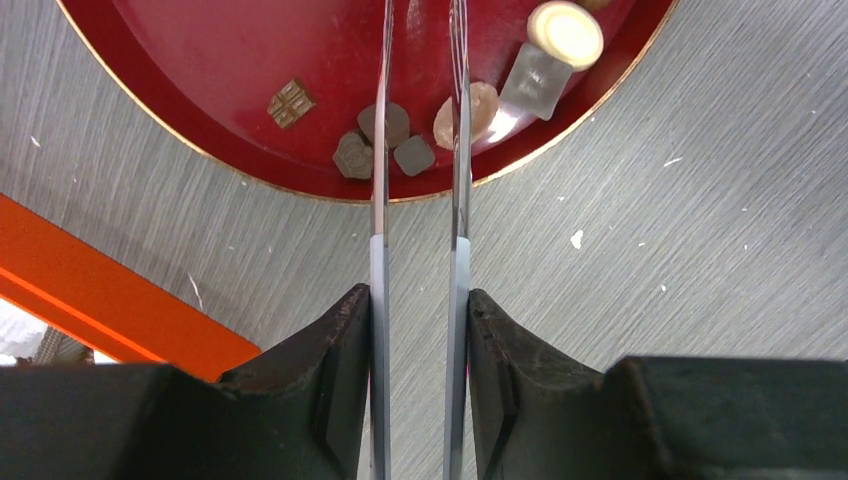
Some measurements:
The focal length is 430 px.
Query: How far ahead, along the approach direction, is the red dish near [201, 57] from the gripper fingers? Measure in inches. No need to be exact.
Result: 5
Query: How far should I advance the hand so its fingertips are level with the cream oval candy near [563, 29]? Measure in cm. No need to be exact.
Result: 12
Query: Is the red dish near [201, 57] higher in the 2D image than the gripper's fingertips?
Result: yes
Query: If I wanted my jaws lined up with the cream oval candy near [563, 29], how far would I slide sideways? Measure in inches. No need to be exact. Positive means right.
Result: 3
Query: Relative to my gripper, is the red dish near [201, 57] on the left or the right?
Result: left
